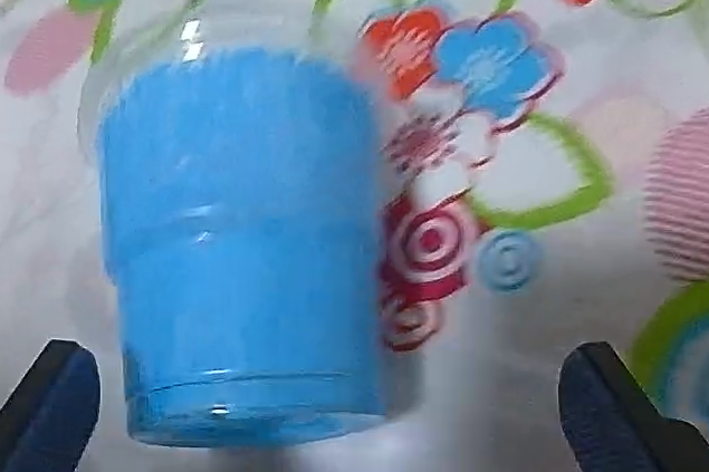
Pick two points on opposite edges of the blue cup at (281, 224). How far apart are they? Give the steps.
Physical size ≈ 5.8 cm
Endpoints: (105, 251), (380, 210)
Size in pixels = √((380 - 105)² + (251 - 210)²) = 278 px
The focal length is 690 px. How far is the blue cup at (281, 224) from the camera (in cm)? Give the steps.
Distance = focal length × physical size / size in pixels = 690 × 5.8 / 278 = 14.4 cm
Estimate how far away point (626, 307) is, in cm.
14.4
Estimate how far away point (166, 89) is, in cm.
13.6
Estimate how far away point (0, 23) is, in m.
0.346
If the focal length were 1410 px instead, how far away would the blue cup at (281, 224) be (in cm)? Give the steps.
Distance = focal length × physical size / size in pixels = 1410 × 5.8 / 278 = 29.4 cm
